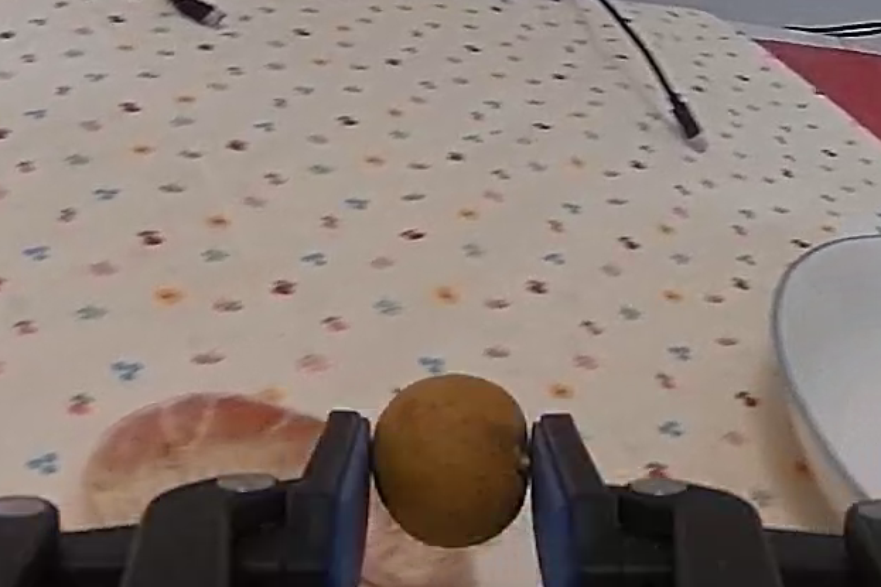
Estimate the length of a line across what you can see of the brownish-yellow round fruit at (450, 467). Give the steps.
True size ≈ 2.5 cm
Edges: (450, 374), (450, 546)
Size in pixels = 546 - 374 = 172 px
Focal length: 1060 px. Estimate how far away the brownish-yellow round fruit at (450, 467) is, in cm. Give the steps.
Distance = focal length * true size / size in pixels = 1060 * 2.5 / 172 = 15.4 cm
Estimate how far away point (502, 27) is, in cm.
56.1
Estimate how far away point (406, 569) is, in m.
0.219
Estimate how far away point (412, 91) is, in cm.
45.8
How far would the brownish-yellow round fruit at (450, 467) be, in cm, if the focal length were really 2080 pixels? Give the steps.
Distance = focal length * true size / size in pixels = 2080 * 2.5 / 172 = 30.2 cm
